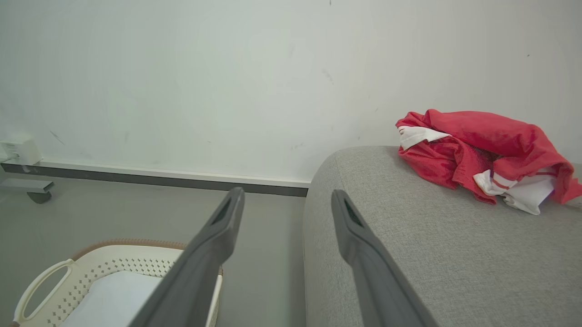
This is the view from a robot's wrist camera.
depth at pixel <116, 67>: 61.0 centimetres
closer to viewer pixel <472, 274> vs pixel <153, 172>: pixel <472, 274>
pixel <135, 121> distance from lens: 70.0 centimetres
Euclidean distance pixel <153, 172> to pixel <209, 139>: 26.1 centimetres
pixel <135, 121> / pixel <420, 215> distance: 81.4 centimetres
est. distance pixel <116, 67> to pixel <499, 279>: 90.1 centimetres
